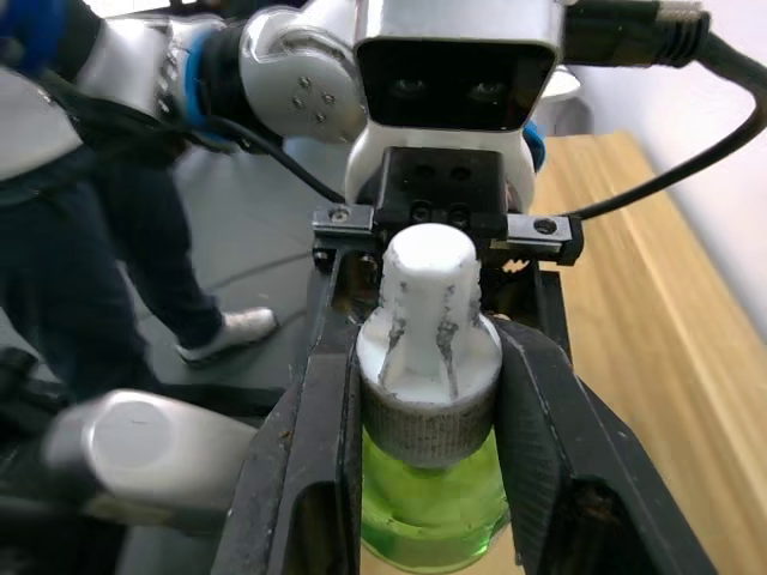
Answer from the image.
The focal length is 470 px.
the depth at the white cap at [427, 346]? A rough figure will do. Roughly 8 cm.
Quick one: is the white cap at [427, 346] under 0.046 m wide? yep
